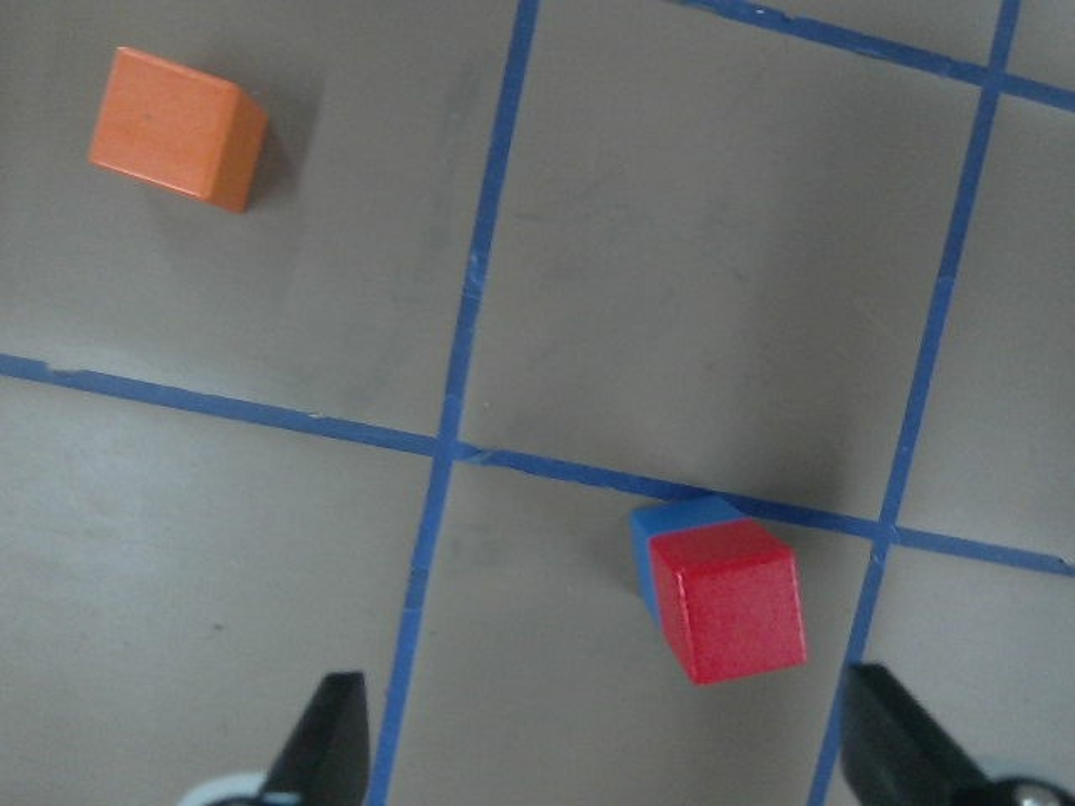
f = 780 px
**Question:** Give me the width of the red block seen at (726, 580), please. In mm, please. Number only.
**Answer:** 60

**Question:** Which sits closer to the camera, the red block seen at (726, 580) or the blue block seen at (681, 516), in this frame?
**Answer:** red block

